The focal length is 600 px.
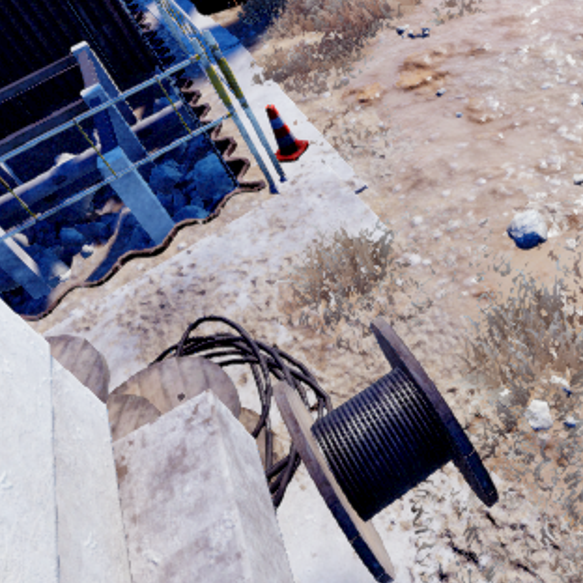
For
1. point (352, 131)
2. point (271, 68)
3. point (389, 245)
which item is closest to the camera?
point (389, 245)

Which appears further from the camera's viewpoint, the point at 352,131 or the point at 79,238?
the point at 79,238

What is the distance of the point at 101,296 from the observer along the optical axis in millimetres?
5026

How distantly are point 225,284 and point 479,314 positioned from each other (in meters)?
1.91

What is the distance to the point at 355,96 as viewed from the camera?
549cm

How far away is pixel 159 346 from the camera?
4286 millimetres

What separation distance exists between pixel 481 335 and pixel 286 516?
4.33 feet

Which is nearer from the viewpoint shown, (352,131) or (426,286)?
(426,286)

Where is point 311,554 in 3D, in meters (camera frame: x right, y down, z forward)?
(0.11, 1.16, 2.95)

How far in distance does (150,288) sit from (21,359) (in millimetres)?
3304

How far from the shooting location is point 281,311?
13.2ft

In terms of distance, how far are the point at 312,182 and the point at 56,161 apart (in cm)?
2235

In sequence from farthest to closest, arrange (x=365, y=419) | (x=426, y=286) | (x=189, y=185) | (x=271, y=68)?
1. (x=189, y=185)
2. (x=271, y=68)
3. (x=426, y=286)
4. (x=365, y=419)

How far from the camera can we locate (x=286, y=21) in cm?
734

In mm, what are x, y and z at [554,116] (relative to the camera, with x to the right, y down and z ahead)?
(1989, -1320, 4167)

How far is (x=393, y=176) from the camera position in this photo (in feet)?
14.8

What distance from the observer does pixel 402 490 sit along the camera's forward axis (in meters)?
2.52

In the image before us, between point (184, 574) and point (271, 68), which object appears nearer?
point (184, 574)

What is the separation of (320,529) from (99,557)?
175cm

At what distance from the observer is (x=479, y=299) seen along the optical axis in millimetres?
3306

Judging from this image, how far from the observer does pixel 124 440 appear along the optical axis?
1.79 metres

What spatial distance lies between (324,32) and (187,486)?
6.37m

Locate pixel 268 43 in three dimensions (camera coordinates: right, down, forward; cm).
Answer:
(-29, -316, 729)
